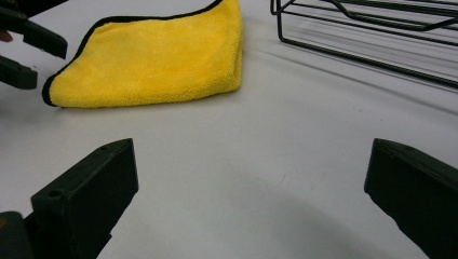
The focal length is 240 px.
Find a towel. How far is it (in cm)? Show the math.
Location: (150, 60)
Edge pixels: (56, 73), (242, 44)
Size in the image = sqrt((242 - 56)^2 + (73 - 44)^2) = 188 px
Actual size ≈ 20.3 cm
Depth = focal length * actual size / size in the image = 240 * 20.3 / 188 = 25.9 cm
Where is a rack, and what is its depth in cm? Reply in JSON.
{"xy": [409, 24], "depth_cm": 23.3}
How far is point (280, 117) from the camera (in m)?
0.188
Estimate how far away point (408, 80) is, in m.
0.188
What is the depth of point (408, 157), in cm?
7.3
